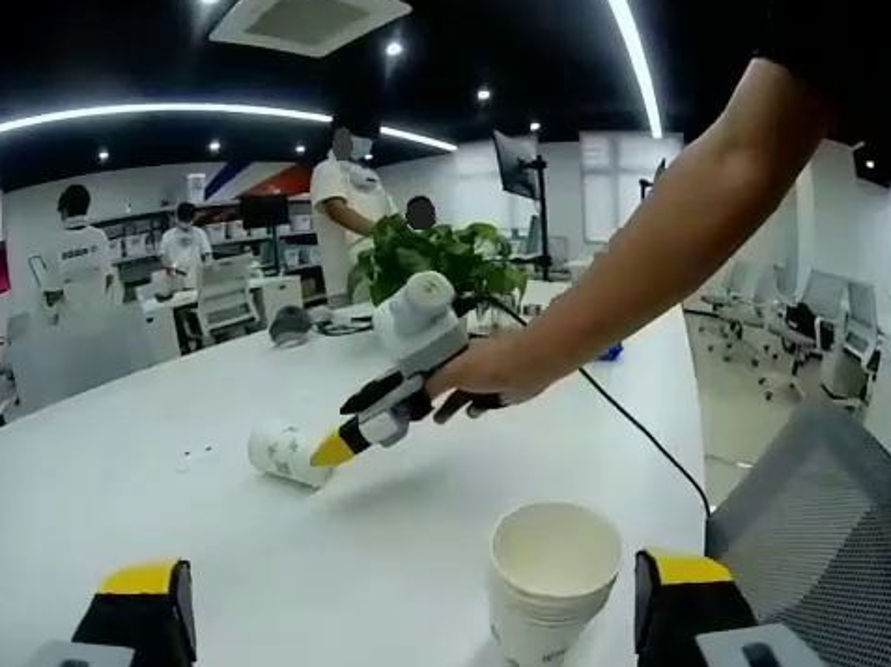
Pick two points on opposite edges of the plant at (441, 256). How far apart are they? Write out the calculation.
Physical size ~ 33.0 cm
Edges: (358, 261), (509, 252)
Apparent size = sqrt((509 - 358)**2 + (261 - 252)**2) = 151 px
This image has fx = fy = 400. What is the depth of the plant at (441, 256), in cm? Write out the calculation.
Distance = focal length * physical size / apparent size = 400 * 33.0 / 151 = 87.4 cm
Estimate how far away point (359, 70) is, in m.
3.232
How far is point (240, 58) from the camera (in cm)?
245.2
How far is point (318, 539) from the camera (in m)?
0.349
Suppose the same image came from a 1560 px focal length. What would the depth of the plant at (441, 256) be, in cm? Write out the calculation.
Distance = focal length * physical size / apparent size = 1560 * 33.0 / 151 = 340.9 cm
